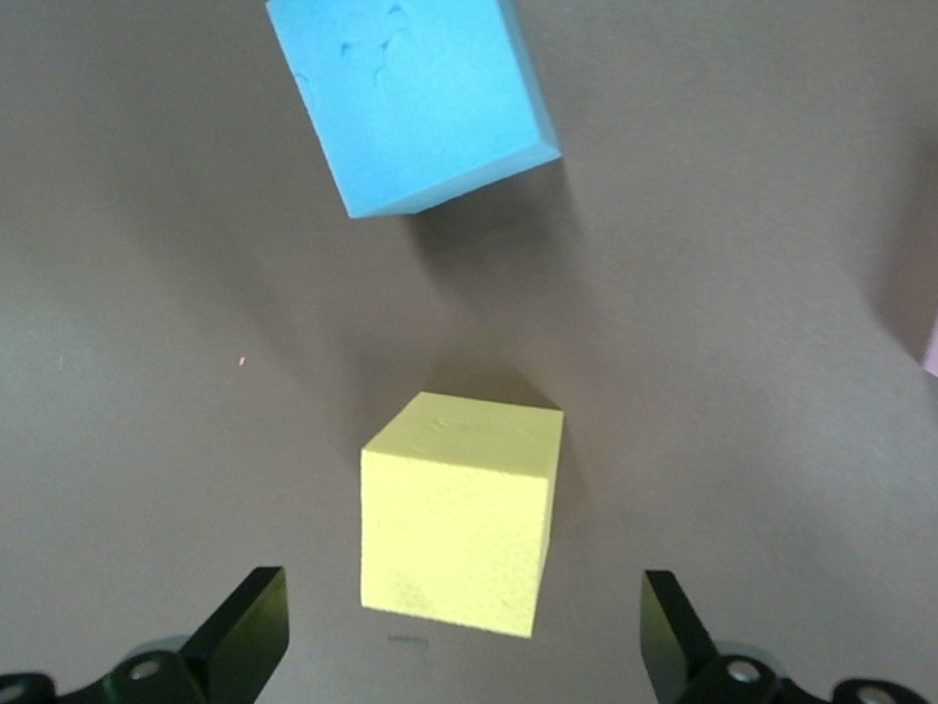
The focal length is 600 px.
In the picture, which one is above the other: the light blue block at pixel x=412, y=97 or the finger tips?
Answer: The light blue block at pixel x=412, y=97.
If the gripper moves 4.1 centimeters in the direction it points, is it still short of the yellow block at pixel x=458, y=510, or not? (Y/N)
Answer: N.
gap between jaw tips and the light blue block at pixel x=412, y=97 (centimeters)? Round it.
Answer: 14
